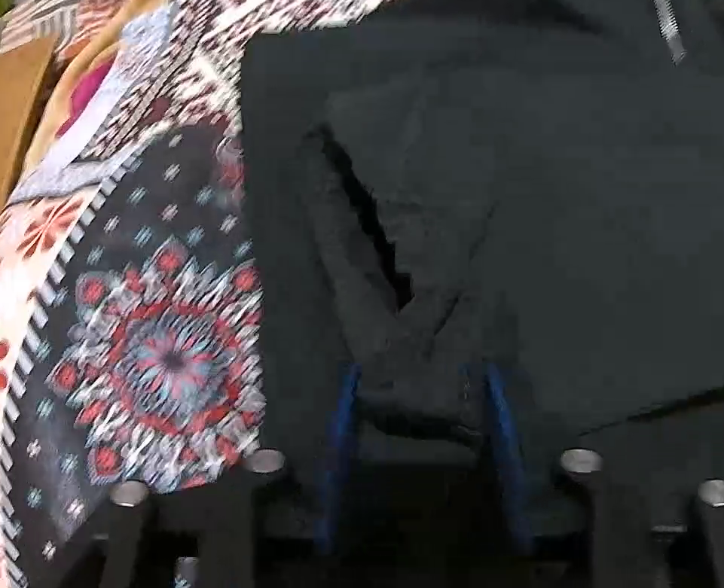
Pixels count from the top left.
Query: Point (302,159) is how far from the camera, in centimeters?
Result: 18
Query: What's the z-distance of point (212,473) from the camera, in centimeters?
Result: 15
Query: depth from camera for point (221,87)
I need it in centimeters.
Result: 27
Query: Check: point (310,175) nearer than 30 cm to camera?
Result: yes
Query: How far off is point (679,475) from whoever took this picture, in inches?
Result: 5
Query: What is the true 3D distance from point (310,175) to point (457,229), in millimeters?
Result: 62
